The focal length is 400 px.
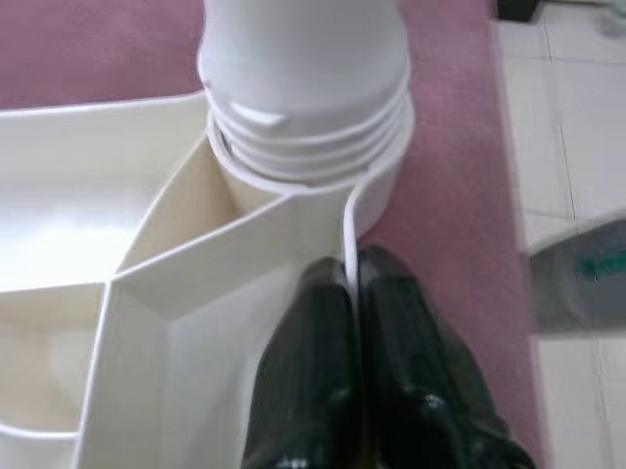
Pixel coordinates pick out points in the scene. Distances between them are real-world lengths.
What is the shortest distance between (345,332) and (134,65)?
18.7 centimetres

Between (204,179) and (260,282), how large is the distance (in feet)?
0.132

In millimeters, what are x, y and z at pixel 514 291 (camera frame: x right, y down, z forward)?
(69, 20, 139)

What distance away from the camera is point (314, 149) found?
10.0 centimetres

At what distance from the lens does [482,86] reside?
18.2 centimetres

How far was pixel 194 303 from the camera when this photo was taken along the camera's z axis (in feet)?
0.438

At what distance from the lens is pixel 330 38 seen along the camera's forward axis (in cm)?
8.6

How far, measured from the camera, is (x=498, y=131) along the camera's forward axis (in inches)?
6.73

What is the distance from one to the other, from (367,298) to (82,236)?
5.79 inches

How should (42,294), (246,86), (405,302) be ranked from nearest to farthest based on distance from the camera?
1. (405,302)
2. (246,86)
3. (42,294)

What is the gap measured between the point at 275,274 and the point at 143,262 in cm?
4.3

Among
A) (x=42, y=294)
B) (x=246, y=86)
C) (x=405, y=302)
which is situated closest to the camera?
(x=405, y=302)

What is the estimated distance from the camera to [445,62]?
188 mm

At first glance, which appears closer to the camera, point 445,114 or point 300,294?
point 300,294

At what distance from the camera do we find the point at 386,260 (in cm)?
8.3

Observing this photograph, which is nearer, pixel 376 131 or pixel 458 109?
pixel 376 131

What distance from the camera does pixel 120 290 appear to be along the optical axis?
0.120 metres

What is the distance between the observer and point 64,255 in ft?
0.546

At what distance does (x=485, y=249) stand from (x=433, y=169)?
0.037 metres

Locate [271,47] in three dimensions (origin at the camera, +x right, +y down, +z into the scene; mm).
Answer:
(-10, -41, 88)

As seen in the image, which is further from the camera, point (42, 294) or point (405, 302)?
point (42, 294)

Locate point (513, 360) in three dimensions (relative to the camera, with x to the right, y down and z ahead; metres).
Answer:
(0.064, 0.041, 0.129)
